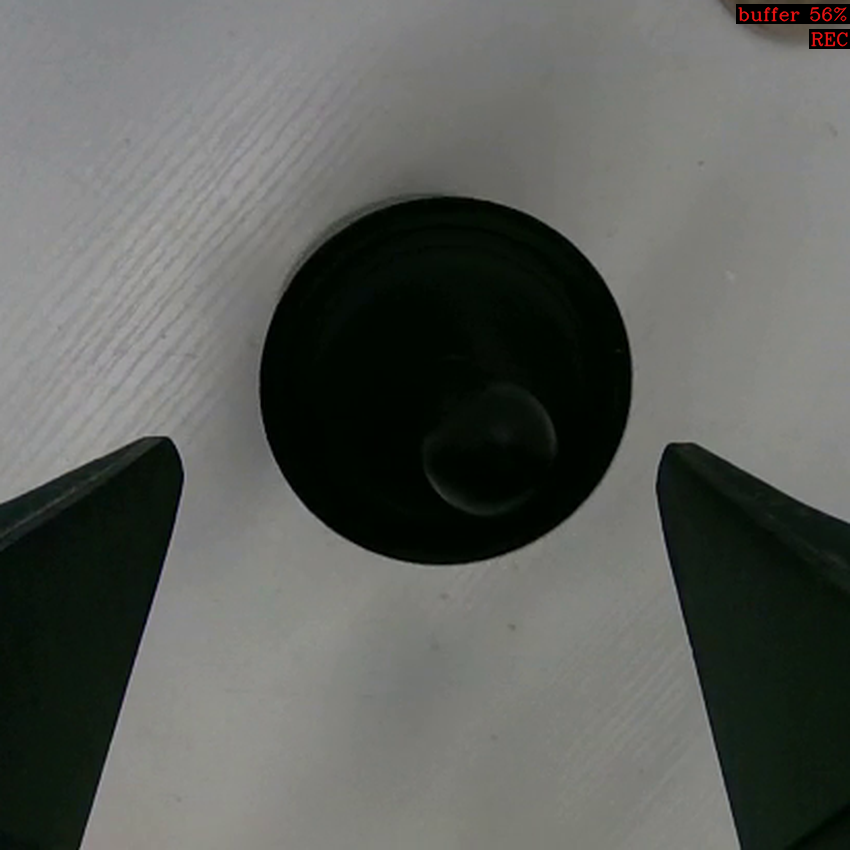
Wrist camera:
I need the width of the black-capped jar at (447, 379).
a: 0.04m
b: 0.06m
b
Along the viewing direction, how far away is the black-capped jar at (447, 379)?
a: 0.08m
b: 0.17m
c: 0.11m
c
